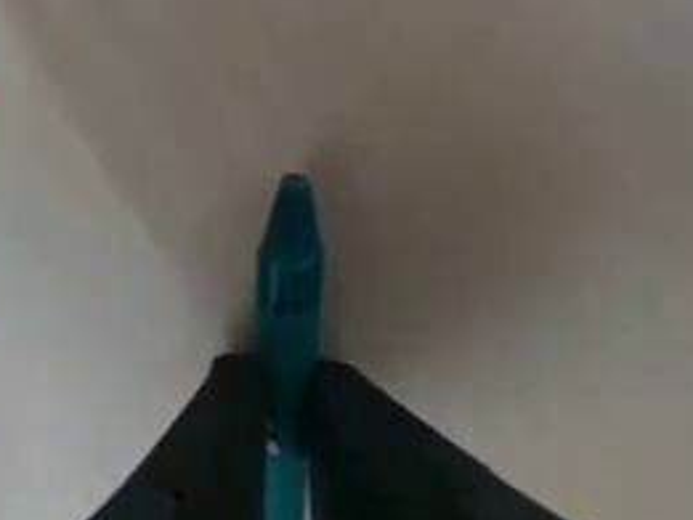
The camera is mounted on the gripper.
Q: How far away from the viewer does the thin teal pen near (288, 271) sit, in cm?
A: About 9.2 centimetres
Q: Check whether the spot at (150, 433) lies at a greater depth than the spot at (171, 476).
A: Yes
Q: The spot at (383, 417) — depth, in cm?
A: About 8.6 centimetres
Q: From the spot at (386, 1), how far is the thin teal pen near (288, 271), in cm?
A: About 2.9 centimetres
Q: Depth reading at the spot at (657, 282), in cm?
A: About 9.4 centimetres
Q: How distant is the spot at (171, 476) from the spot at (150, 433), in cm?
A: About 3.7 centimetres
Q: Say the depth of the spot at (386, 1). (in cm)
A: About 8.1 centimetres
